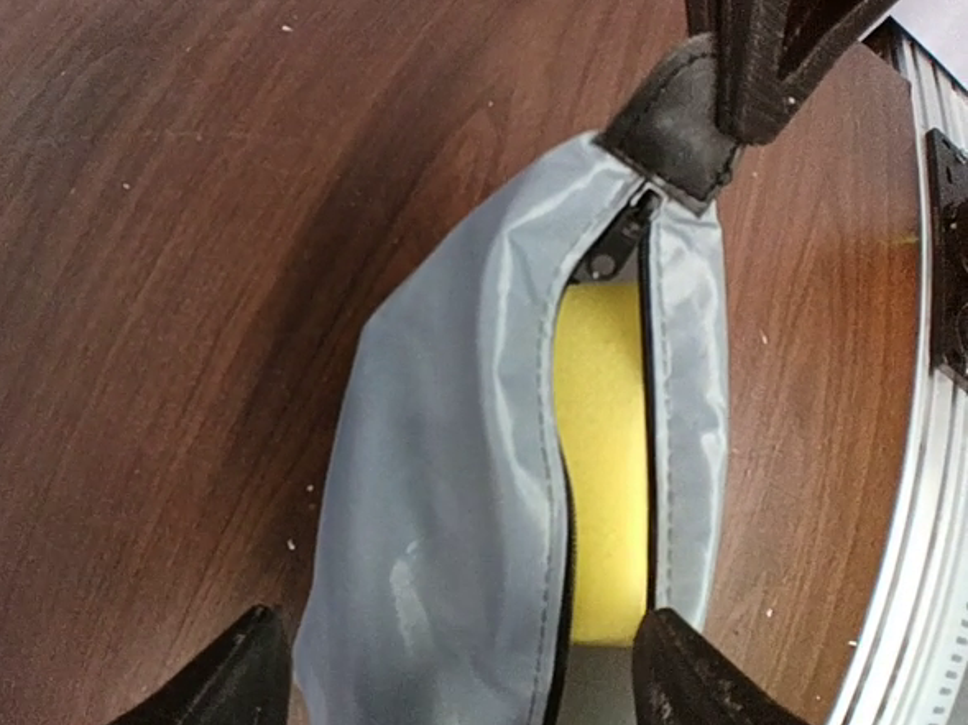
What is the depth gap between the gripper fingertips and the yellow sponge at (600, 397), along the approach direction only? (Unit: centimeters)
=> 3.6 cm
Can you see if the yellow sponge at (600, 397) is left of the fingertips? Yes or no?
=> no
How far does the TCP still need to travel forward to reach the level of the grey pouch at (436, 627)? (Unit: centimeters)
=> 0.9 cm
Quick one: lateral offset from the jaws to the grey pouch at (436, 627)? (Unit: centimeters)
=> 0.5 cm to the left
